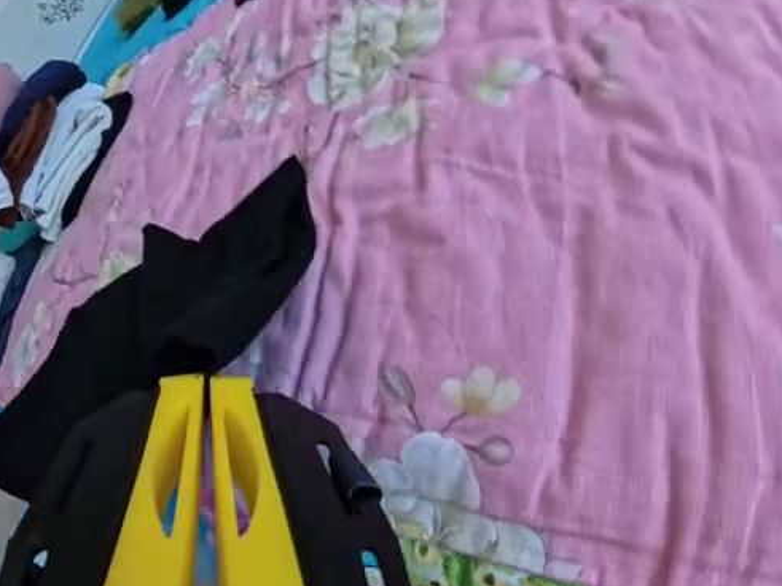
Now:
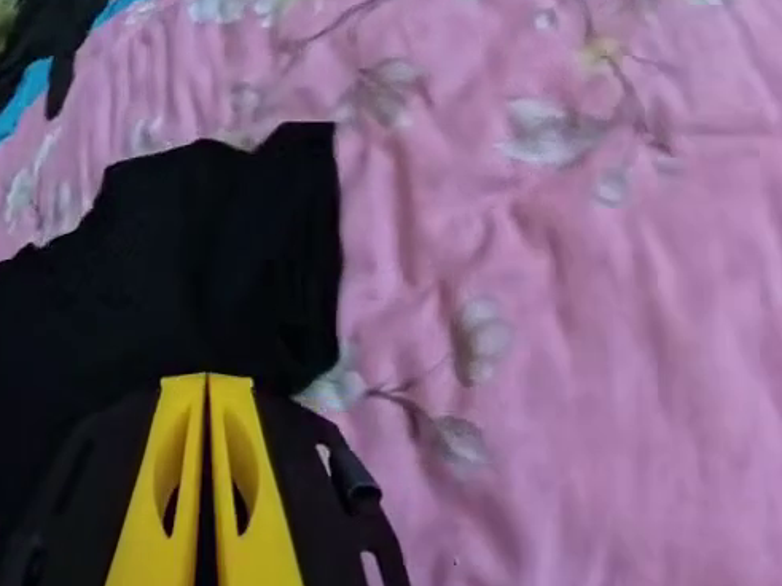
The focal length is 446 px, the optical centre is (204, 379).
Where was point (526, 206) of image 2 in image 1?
[627, 5]
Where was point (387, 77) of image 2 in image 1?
out of view
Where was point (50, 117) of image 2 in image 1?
[241, 2]
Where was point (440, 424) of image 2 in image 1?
[597, 85]
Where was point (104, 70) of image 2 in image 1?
out of view
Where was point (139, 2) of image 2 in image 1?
out of view
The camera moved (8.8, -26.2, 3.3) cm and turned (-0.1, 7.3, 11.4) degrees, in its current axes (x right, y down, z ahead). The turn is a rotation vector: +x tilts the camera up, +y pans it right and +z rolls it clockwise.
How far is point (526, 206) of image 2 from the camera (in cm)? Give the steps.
Match in image 1: (627, 5)
Lens distortion: too large to triangulate
Estimated depth ≈ 16.9 cm
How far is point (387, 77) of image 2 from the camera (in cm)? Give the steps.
Match in image 1: out of view, so can't triangulate
Estimated depth ≈ 21.8 cm
